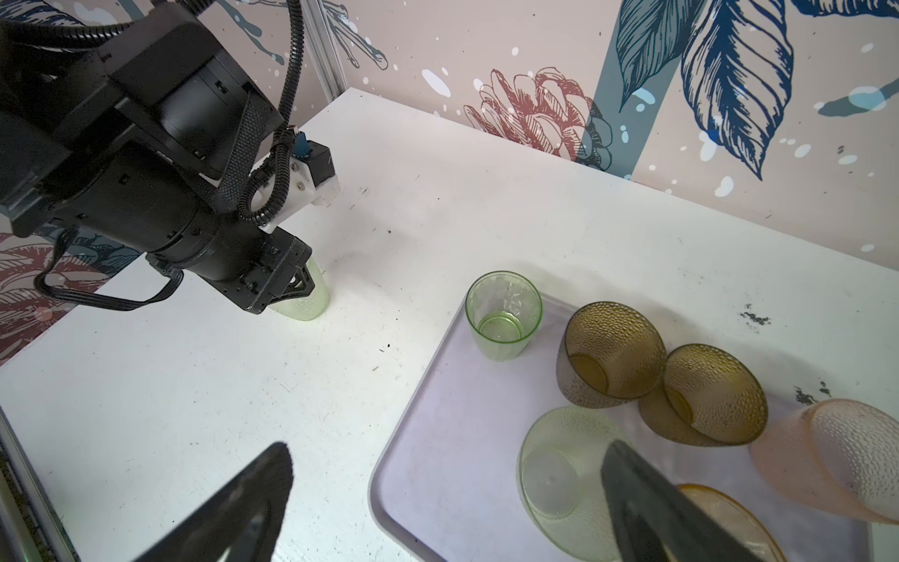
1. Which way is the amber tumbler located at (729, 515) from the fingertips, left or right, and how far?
Estimate: 18.5 centimeters to the right.
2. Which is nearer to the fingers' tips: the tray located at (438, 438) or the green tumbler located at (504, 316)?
The tray sits closer.
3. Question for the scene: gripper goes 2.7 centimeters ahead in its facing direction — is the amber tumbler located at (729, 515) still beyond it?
yes
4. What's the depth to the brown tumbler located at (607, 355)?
Roughly 32.1 centimeters.
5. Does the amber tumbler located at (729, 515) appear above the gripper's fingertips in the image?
No.
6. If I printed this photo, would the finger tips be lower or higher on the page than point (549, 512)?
In the photo, the finger tips appear higher than point (549, 512).
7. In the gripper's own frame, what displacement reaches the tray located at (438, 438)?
Measured from the fingertips in the gripper frame, the tray located at (438, 438) lies 0.7 centimeters to the left, 19.6 centimeters down and 15.6 centimeters forward.
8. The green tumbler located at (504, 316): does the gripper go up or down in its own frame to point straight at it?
It's down in the gripper's frame.
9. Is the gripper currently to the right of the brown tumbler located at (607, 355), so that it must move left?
no
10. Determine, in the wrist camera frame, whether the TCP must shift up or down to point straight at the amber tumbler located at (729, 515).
Looks like down.
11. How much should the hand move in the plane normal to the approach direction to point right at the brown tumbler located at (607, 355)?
It's 16.6 centimeters to the right and 12.5 centimeters down in the gripper's frame.
